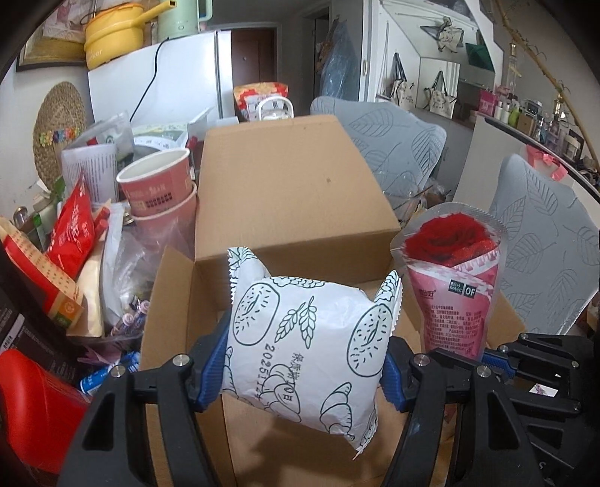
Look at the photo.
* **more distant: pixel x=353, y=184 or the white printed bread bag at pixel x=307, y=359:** Pixel x=353, y=184
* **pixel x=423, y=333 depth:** 12.7 centimeters
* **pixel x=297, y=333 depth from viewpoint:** 7.9 centimeters
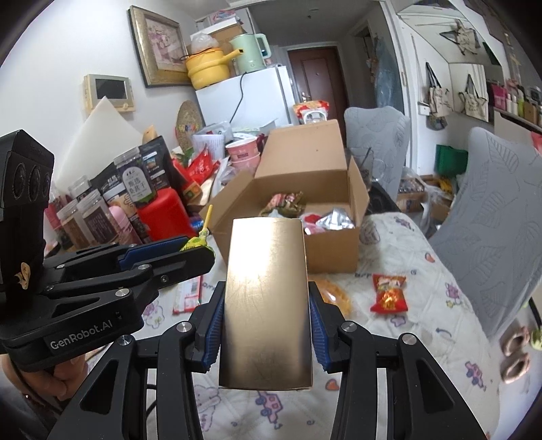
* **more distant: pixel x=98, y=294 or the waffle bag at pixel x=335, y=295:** The waffle bag at pixel x=335, y=295
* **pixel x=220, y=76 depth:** 85.2 centimeters
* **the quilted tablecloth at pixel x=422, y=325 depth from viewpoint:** 19.4 centimeters
